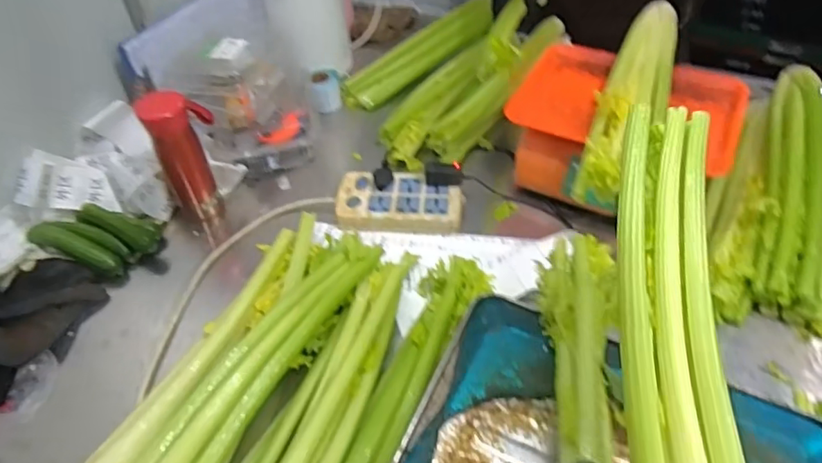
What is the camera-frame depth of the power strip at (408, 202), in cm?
81.9
